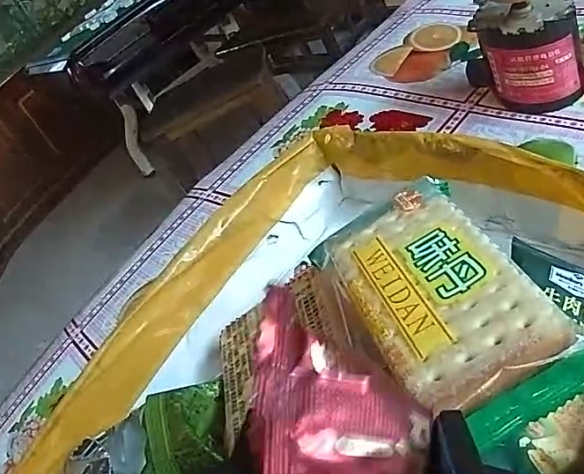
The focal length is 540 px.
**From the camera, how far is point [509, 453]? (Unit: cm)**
13.0 cm.

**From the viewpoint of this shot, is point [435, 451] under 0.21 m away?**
Yes.

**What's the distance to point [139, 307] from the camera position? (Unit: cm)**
21.9 cm.

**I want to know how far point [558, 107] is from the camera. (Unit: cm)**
26.4 cm.

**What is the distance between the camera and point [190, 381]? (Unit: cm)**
23.4 cm.

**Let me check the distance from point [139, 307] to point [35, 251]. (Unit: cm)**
247.2 cm.

